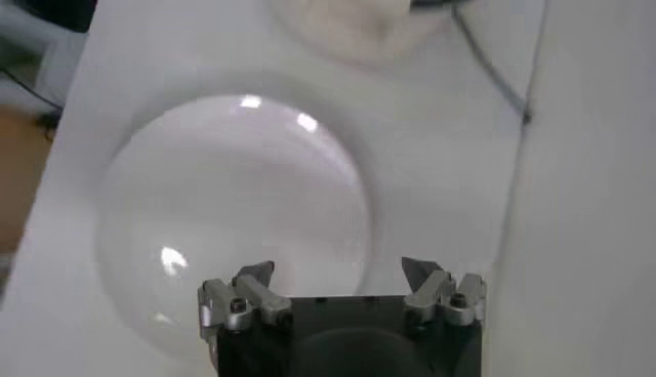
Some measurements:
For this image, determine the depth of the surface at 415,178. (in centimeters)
46.6 cm
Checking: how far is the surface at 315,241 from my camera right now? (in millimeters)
426 mm
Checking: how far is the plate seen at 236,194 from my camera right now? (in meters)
0.409 m
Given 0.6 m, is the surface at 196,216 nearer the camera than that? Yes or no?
yes
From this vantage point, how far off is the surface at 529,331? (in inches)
17.5 in
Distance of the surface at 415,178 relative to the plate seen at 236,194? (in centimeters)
23.9 cm
